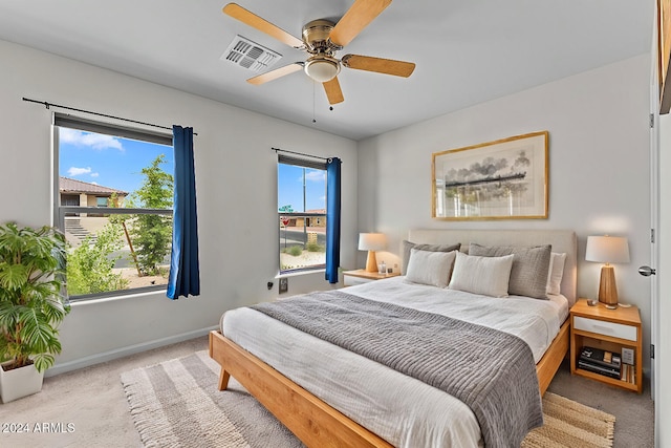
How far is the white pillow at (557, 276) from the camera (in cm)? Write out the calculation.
Endpoints: (559, 252), (552, 294)
True size ≈ 37.0 cm
Size in pixels = √((559 - 552)² + (294 - 252)²) = 43 px
Focal length ≈ 320 px
Depth = focal length × true size / size in pixels = 320 × 37.0 / 43 = 275.3 cm
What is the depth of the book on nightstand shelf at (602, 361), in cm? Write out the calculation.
Endpoints: (578, 355), (621, 367)
True size ≈ 34.2 cm
Size in pixels = √((621 - 578)² + (367 - 355)²) = 45 px
Depth = focal length × true size / size in pixels = 320 × 34.2 / 45 = 243.2 cm
